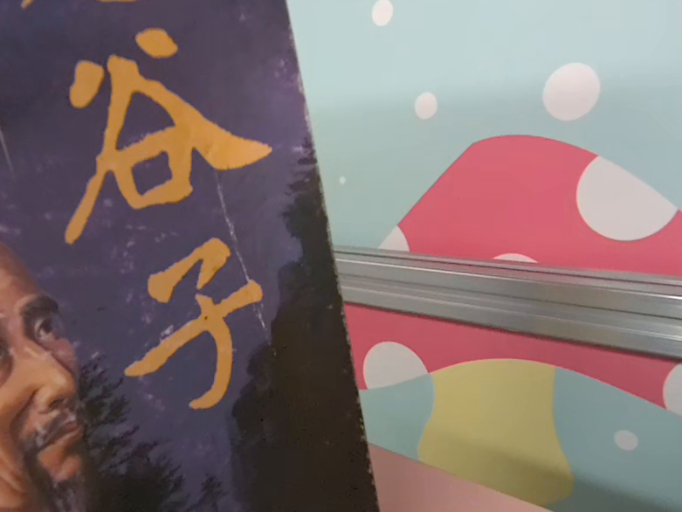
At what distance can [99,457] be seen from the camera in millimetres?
105

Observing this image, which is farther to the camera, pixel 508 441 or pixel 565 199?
pixel 508 441

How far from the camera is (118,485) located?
0.352 feet

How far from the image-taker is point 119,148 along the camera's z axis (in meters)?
0.110

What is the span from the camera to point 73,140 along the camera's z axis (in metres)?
0.105

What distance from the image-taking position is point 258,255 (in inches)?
5.11

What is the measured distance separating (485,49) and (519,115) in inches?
1.66

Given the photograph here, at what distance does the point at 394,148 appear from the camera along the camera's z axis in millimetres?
428

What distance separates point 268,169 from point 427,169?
29.7cm

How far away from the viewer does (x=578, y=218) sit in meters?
0.374

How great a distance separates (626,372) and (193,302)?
0.325m

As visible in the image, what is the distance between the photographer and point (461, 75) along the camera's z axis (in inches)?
15.51

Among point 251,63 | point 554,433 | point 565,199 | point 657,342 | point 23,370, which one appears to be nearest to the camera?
point 23,370

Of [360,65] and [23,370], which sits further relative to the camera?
[360,65]

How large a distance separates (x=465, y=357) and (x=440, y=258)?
7.0cm

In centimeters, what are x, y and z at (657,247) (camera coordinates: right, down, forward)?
(16.1, -0.2, 35.6)

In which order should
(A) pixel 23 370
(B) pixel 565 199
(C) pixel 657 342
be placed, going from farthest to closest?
(B) pixel 565 199 → (C) pixel 657 342 → (A) pixel 23 370

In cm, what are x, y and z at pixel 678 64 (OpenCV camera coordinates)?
(15.7, -8.5, 33.7)

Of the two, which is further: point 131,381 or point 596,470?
point 596,470

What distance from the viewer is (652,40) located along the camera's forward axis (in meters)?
0.340

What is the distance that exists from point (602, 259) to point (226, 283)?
0.298 m

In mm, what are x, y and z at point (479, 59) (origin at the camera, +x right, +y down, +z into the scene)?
(76, -108, 387)

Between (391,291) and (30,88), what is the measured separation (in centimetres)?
34.0
